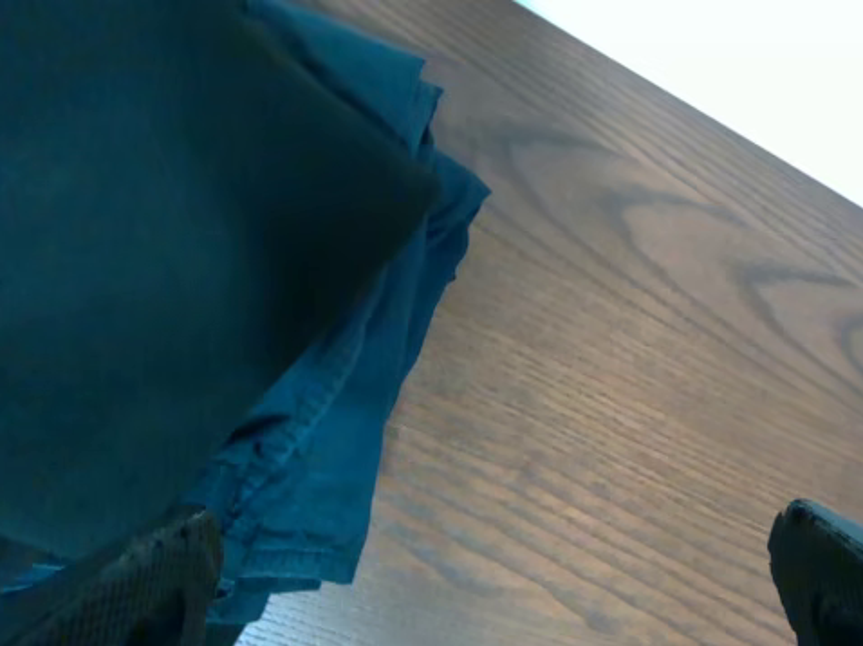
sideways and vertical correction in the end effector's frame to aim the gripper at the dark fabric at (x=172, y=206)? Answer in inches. Left 4.0 inches and up 1.0 inches
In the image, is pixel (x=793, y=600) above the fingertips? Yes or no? No
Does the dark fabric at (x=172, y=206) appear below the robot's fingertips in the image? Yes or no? No
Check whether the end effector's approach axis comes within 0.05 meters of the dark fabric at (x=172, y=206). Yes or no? No
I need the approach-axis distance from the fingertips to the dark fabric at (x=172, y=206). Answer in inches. Roughly 4.3 inches
